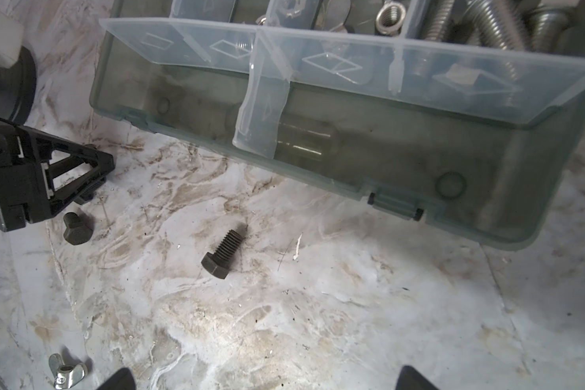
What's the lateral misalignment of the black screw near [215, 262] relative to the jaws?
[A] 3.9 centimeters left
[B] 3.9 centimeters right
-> [A] 3.9 centimeters left
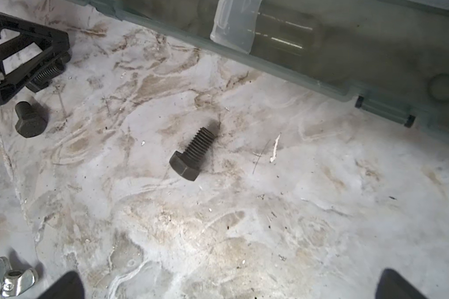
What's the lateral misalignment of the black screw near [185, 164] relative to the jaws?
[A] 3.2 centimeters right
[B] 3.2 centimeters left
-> [B] 3.2 centimeters left
